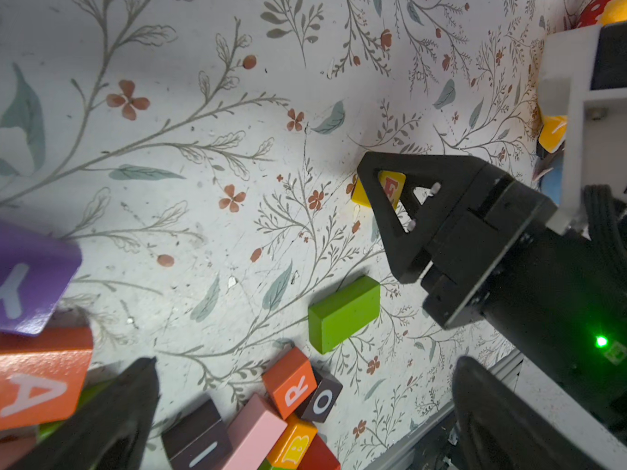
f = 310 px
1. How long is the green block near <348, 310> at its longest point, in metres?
It measures roughly 0.06m.
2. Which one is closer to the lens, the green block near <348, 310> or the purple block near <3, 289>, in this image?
The purple block.
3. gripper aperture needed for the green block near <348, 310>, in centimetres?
Approximately 3cm.
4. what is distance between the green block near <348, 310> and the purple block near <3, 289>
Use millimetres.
Around 180mm, point to point.
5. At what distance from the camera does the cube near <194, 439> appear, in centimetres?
Approximately 16cm.
